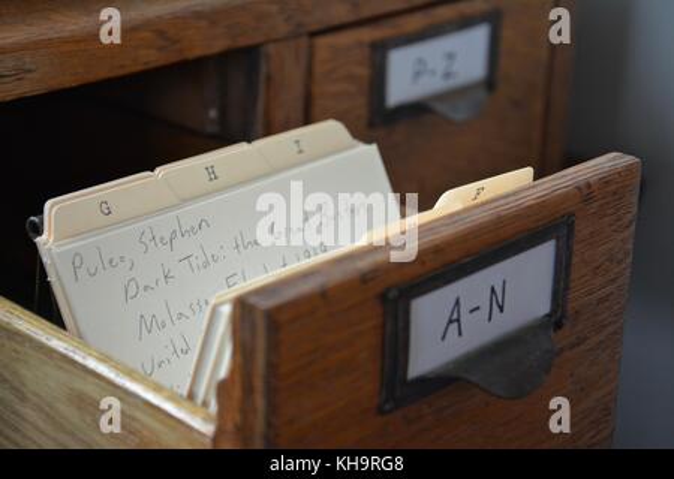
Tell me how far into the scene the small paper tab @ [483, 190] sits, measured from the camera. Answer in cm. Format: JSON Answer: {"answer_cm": 69.3}
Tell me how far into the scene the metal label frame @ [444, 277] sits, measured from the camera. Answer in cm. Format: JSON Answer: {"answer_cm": 62.4}
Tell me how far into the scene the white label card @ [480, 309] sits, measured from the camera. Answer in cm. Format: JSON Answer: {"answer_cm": 64.5}
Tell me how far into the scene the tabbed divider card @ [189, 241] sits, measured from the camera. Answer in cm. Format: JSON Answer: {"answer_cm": 73.9}
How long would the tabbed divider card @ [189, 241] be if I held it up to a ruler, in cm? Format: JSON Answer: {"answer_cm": 12.8}
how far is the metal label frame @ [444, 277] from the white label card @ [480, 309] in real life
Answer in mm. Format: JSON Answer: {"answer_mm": 27}
